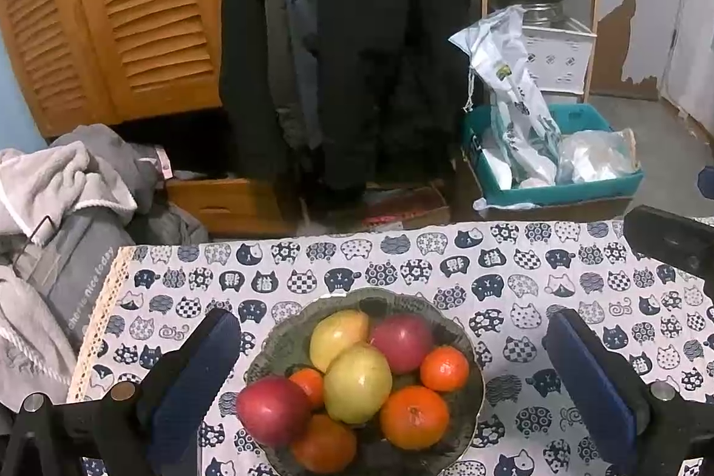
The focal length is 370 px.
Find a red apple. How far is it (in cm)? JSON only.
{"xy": [402, 338], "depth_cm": 35.5}
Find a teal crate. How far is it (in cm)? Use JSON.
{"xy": [574, 118], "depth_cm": 82.4}
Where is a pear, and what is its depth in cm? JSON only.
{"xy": [345, 326], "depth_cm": 37.5}
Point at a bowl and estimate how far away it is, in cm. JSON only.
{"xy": [382, 472], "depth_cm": 30.1}
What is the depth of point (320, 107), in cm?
61.6
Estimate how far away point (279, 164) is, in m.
0.71
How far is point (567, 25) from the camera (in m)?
0.81
